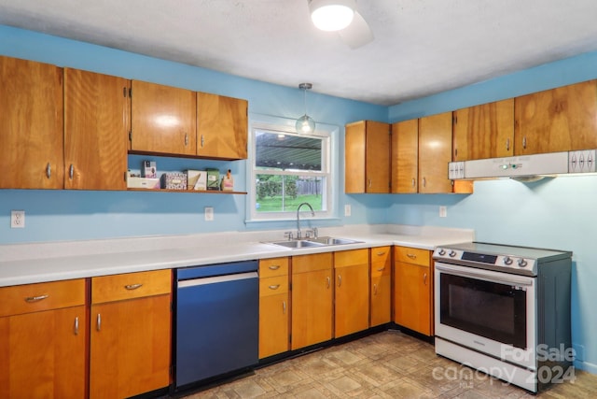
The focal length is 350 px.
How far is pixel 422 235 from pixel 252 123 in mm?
2230

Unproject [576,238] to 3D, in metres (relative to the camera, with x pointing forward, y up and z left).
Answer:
(2.78, -0.31, -2.19)

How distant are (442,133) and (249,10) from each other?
7.14 feet

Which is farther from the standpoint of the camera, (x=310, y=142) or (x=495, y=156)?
(x=310, y=142)

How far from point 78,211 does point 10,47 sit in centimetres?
116

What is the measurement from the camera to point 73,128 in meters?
2.27

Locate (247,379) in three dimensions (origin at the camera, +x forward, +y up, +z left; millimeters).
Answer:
(2564, -1311, 370)

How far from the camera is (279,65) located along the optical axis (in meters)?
3.01

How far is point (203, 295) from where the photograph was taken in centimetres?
240

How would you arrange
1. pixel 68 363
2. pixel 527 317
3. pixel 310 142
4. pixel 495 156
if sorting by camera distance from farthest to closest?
1. pixel 310 142
2. pixel 495 156
3. pixel 527 317
4. pixel 68 363

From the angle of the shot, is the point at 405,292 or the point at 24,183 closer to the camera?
the point at 24,183

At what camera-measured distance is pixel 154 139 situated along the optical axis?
255cm

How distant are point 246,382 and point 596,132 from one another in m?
2.99

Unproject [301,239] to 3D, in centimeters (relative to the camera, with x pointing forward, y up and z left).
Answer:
(354, -40, -3)

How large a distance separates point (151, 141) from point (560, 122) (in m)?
2.98

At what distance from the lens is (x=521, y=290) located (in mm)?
2439

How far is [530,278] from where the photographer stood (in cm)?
240

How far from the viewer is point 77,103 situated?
228 cm

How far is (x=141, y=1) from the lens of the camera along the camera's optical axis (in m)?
2.03

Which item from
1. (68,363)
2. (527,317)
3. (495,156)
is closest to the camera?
(68,363)

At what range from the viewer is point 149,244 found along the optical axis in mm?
2787

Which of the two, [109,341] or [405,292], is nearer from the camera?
[109,341]

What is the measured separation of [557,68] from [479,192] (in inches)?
47.0
